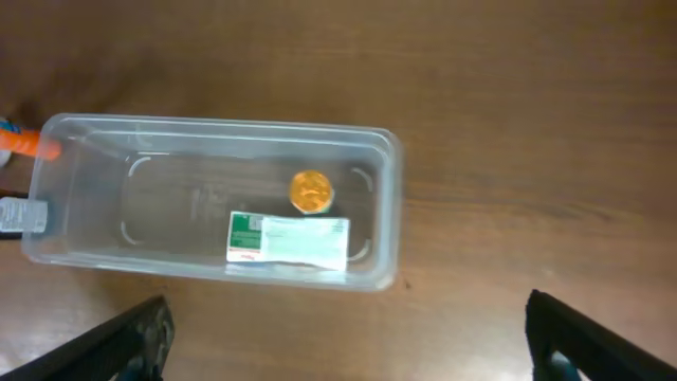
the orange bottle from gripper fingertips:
43.7 cm
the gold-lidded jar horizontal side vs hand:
left
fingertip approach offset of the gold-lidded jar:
22.5 cm
